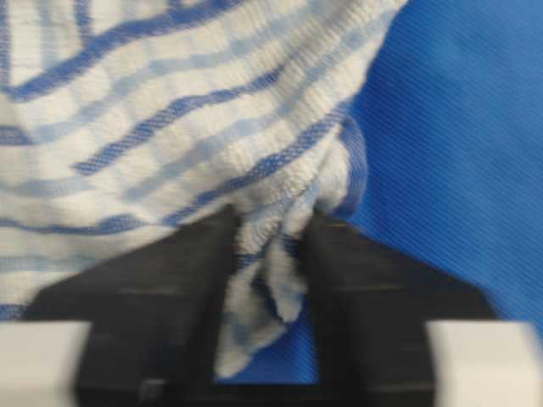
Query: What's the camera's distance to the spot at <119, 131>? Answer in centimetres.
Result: 15.6 cm.
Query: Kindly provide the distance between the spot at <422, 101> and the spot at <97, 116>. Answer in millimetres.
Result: 97 mm.
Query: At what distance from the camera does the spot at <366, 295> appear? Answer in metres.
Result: 0.092 m.
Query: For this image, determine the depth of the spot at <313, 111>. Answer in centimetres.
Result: 14.4 cm.
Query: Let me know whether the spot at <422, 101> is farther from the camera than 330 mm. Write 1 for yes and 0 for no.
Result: 0
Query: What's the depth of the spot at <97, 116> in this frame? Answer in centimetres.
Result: 15.7 cm.
